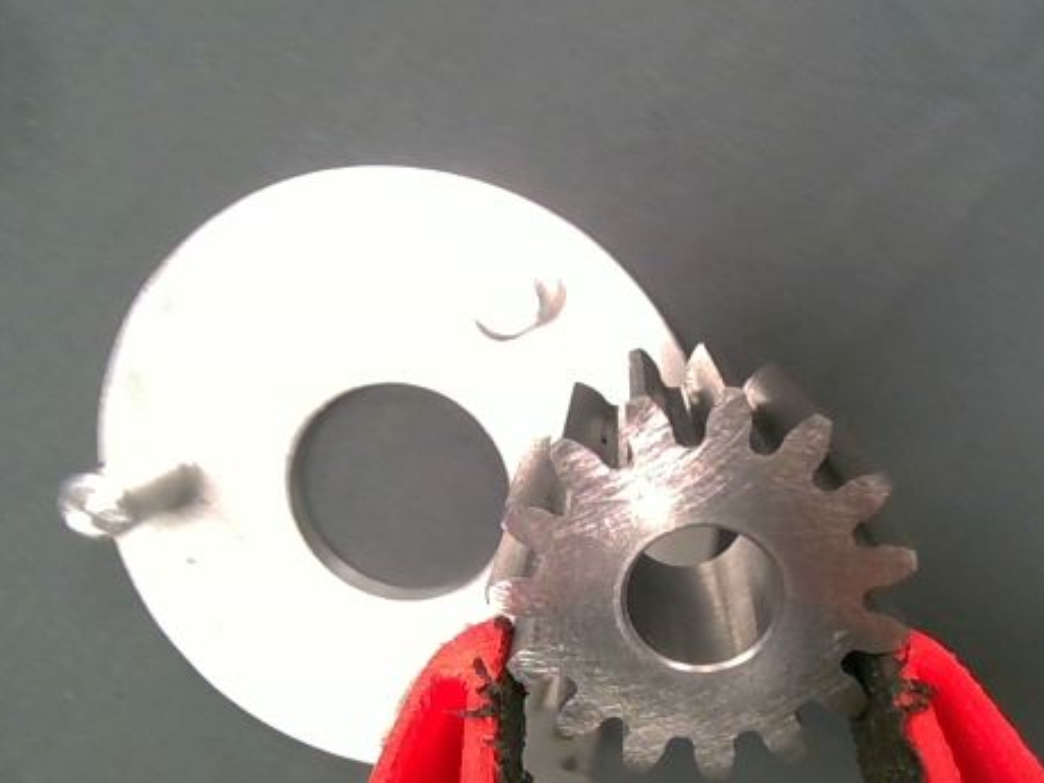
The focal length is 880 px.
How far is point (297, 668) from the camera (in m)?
0.203
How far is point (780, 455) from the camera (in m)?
0.080
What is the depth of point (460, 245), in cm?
17.6
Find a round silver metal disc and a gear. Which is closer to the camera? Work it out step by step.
Round silver metal disc: at (354, 277), depth ≈ 17.9 cm
Gear: at (685, 571), depth ≈ 9.7 cm
Comparison: 9.7 < 17.9
Closer to the camera: gear
